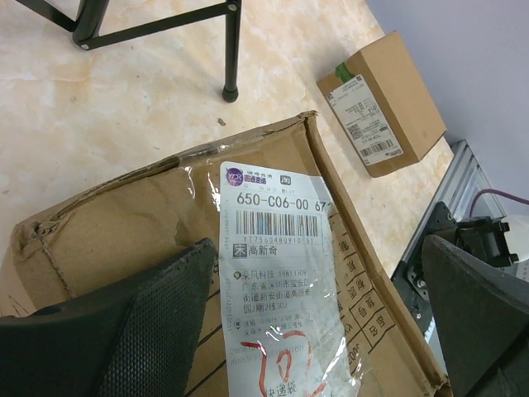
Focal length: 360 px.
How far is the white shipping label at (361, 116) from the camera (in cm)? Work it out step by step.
Actual size ≈ 12.7 cm
Opposite edges: (343, 84), (385, 159)
Size in the image = √((385 − 343)² + (159 − 84)²) = 86 px
Distance = focal length × actual size / size in the image = 360 × 12.7 / 86 = 53.2 cm
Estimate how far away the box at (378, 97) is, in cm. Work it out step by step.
Actual size ≈ 17.5 cm
Opposite edges: (355, 53), (413, 163)
Size in the image = √((413 − 355)² + (163 − 53)²) = 124 px
Distance = focal length × actual size / size in the image = 360 × 17.5 / 124 = 50.8 cm
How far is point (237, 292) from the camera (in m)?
0.152
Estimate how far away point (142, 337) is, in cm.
8.7
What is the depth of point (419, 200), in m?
0.670
